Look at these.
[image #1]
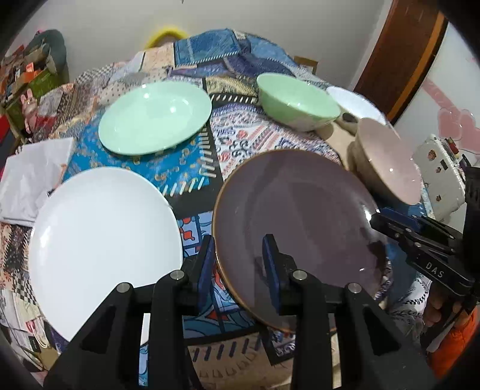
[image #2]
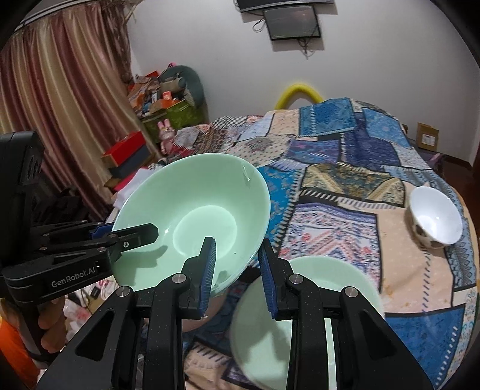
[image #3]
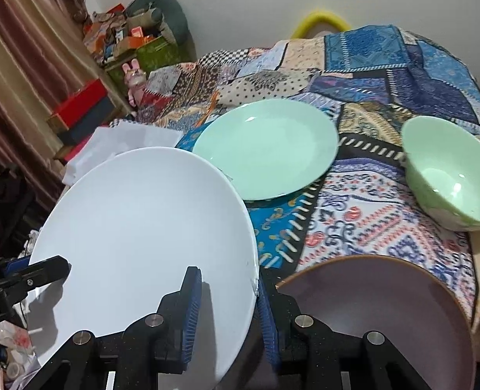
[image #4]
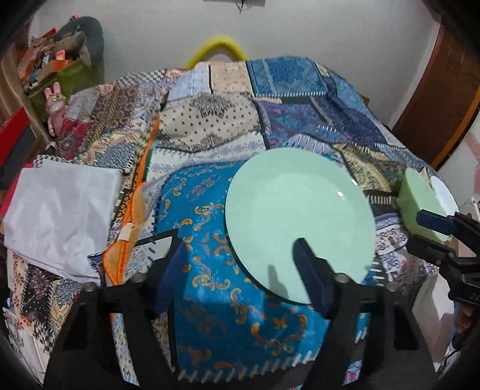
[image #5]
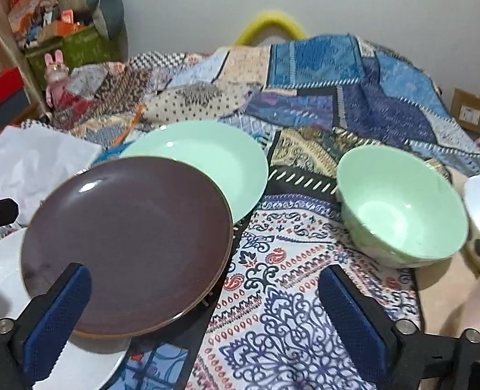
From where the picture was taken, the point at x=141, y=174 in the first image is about 190 mm away.
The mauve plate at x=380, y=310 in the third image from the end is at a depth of 132 mm.
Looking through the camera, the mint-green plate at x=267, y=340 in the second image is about 177 mm away.
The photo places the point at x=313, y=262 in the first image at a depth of 138 mm.
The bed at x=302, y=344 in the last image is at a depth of 173 mm.
